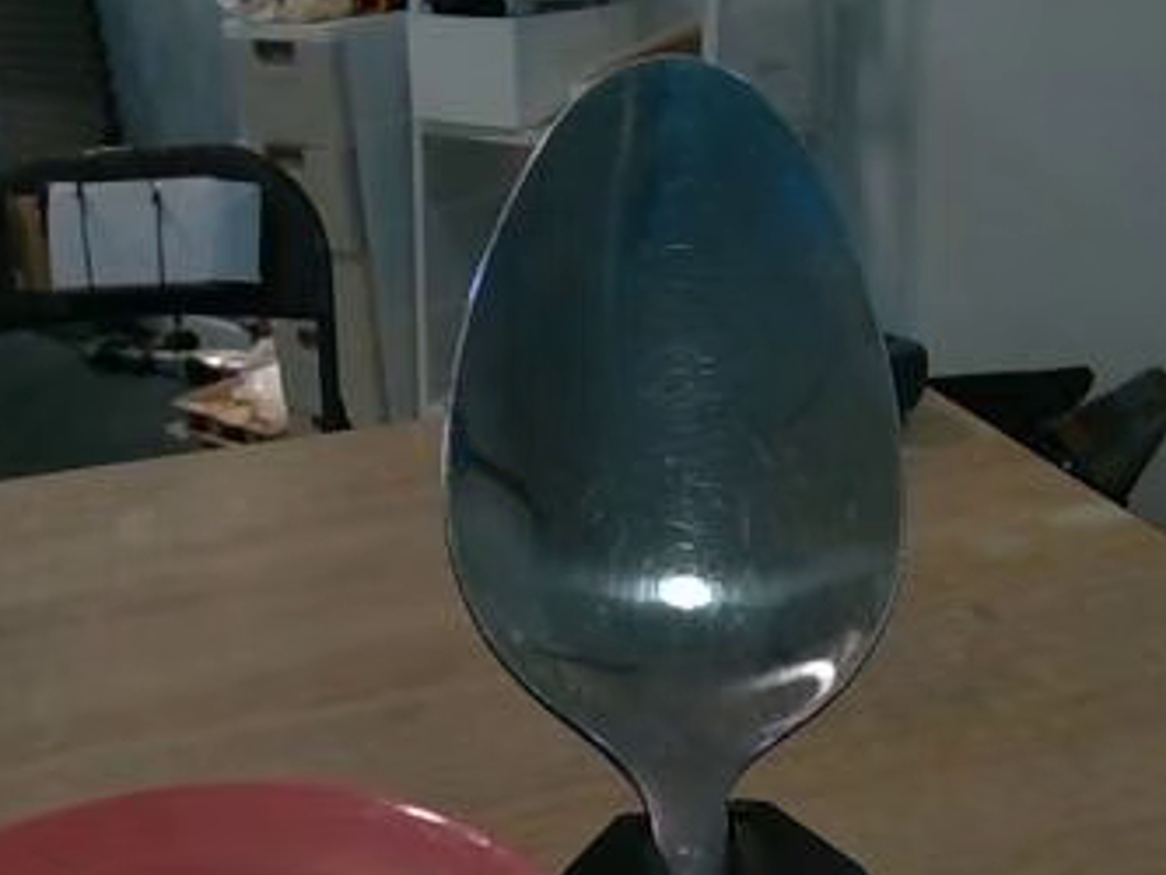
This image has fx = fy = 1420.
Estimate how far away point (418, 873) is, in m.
0.345
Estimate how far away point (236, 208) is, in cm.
137.8
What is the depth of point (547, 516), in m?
0.123
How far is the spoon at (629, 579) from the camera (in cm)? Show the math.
Actual size: about 3.8 cm
Opposite edges: (456, 579), (894, 579)
Size in the image = 894 - 456 = 438 px
Distance = focal length * actual size / size in the image = 1420 * 3.8 / 438 = 12.3 cm
